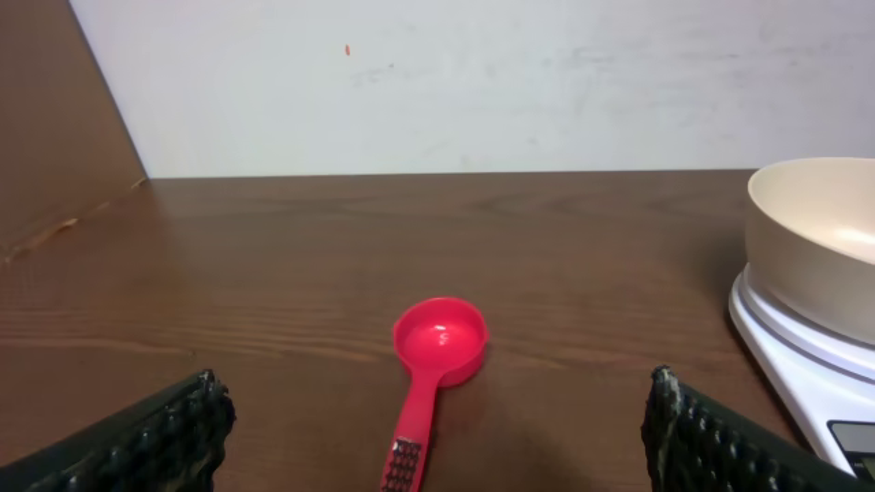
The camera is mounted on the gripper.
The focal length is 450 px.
Is the bowl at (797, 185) sitting left or right of the fingertips?
Answer: right
how far left or right do the fingers have to go to be in line with the scale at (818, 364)
Report lengths in inches.
Answer: right by 9.0 inches
Would the hand remain short of the scale following a 7.6 inches forward move along its axis?
Answer: no
how far do the fingers have to go forward to get to the bowl
Report lengths in inches.
Answer: 9.9 inches
If we only count the gripper's forward direction, how far is the red plastic scoop from the fingertips? Report lengths in inches.
Answer: 7.9 inches
